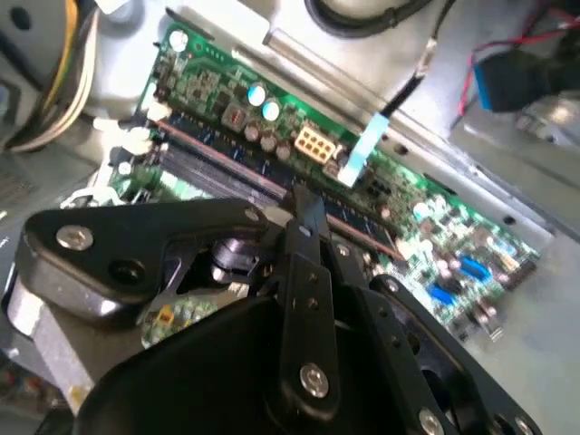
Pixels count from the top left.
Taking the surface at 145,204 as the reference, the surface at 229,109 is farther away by 84 mm.
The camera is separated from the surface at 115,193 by 187 mm.
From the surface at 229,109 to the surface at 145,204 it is 97 mm.
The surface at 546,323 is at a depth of 199 mm.
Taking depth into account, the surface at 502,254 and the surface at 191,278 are 194 mm apart.
